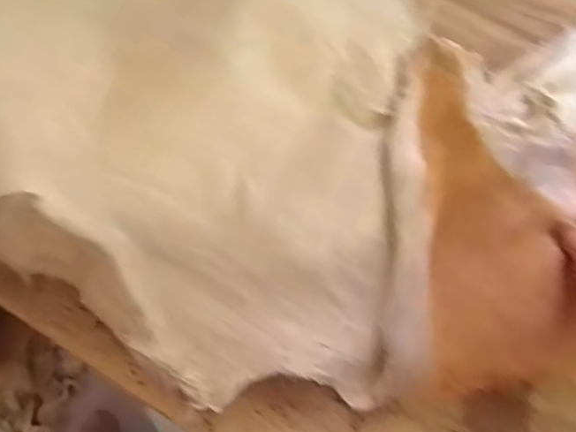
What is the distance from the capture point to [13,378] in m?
1.180

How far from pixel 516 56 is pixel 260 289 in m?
0.309

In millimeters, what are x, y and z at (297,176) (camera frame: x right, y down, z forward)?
(6, -34, 489)

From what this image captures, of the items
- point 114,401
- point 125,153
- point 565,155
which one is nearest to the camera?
point 125,153

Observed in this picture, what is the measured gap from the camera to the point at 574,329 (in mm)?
474

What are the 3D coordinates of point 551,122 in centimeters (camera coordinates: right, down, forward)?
(21.7, -8.2, 52.2)

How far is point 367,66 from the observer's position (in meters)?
0.506

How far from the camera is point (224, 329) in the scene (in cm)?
45.8

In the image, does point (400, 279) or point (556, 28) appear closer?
point (400, 279)

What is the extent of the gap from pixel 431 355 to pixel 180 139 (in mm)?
244

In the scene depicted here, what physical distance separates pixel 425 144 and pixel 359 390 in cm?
19.5

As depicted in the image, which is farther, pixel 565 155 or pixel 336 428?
pixel 565 155

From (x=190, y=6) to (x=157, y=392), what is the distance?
0.997 ft

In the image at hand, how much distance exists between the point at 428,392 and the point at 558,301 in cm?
11.7

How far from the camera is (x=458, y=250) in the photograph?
478 millimetres

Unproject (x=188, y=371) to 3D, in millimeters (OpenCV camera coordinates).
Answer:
(-74, 111, 443)

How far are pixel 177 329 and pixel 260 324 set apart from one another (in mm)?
62

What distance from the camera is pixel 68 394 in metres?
1.215

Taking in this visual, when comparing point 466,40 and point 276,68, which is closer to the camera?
point 276,68

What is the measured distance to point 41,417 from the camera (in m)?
1.187

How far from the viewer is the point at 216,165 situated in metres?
0.476

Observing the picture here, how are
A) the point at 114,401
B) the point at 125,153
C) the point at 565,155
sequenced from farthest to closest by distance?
1. the point at 114,401
2. the point at 565,155
3. the point at 125,153

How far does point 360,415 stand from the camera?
1.514 ft
